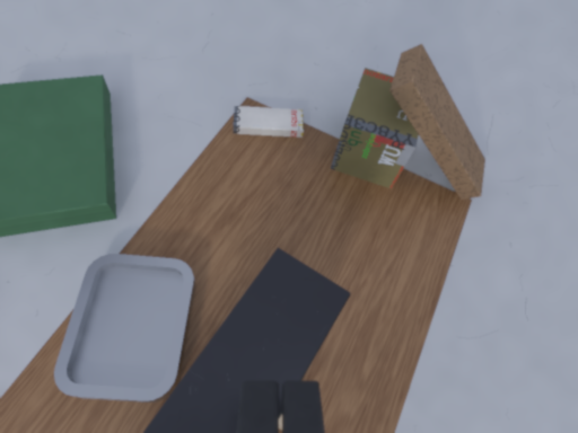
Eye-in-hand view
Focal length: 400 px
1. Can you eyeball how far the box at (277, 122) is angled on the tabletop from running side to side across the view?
1 deg.
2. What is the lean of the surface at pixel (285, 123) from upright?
88 deg.
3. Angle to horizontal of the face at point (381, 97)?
0 deg.
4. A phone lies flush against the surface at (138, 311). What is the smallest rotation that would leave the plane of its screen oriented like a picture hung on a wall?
90 deg.
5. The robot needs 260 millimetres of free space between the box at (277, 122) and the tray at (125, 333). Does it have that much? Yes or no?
No.
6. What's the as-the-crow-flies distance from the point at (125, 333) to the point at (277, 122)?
215 millimetres.
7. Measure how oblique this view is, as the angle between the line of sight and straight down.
29 deg.
